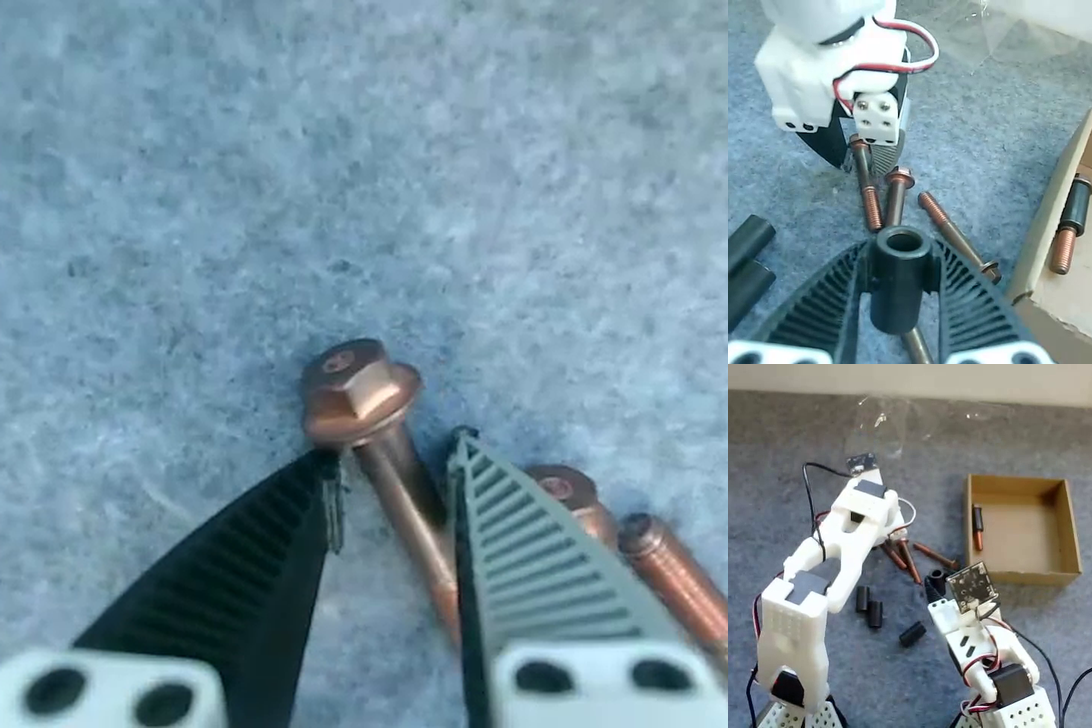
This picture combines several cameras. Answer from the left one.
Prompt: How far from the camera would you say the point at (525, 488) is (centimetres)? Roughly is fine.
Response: Somewhere near 10 cm.

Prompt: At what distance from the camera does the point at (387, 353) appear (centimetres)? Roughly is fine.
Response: Somewhere near 12 cm.

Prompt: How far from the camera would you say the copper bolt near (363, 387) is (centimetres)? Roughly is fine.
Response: Maybe 11 cm.

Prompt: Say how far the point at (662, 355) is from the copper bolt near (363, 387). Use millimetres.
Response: ~52 mm

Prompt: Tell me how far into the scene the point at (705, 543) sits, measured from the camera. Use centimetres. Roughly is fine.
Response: Looks like 13 cm.

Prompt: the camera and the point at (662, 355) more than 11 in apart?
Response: No

